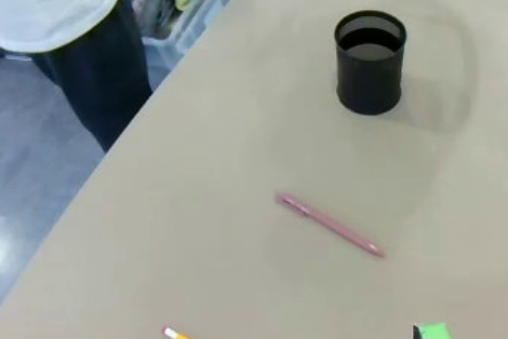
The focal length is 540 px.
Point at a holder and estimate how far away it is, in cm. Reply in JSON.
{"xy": [371, 61], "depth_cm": 57.0}
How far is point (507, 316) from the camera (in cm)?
50.9
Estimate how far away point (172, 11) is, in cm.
200.4
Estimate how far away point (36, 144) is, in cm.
199.4
